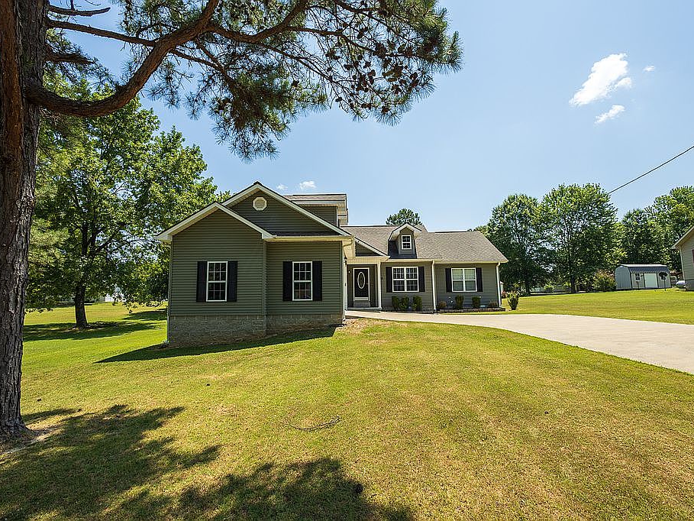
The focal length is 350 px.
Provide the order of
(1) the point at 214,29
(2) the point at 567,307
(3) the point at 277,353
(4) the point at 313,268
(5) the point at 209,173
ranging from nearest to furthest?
(1) the point at 214,29 → (3) the point at 277,353 → (4) the point at 313,268 → (2) the point at 567,307 → (5) the point at 209,173

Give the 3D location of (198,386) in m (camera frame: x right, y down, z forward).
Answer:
(-3.06, 2.60, 7.28)

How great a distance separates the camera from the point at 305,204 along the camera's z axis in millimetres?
16559

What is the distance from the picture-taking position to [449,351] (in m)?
8.91

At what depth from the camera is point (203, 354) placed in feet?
35.9

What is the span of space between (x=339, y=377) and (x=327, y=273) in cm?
748

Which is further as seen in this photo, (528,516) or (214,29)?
(214,29)

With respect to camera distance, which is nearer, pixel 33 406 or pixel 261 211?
pixel 33 406

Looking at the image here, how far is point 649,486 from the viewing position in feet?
10.2

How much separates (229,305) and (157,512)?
421 inches

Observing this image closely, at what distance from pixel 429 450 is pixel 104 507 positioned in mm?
3217

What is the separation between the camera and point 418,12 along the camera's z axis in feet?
17.5

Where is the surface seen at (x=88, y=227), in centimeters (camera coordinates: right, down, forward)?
(-1645, -210, 2245)

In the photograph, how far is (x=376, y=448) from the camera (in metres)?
4.11

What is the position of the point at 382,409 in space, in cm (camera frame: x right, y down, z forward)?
(54, 225, 530)

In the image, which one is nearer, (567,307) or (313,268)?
(313,268)

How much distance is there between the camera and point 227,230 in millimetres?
13604

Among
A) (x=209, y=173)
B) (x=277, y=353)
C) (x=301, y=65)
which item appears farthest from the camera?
(x=209, y=173)

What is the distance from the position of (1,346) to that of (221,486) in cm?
353

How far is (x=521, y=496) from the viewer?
10.2 ft

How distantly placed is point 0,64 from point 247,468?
5.79m

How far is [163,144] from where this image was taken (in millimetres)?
26376

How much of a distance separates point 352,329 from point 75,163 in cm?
1944
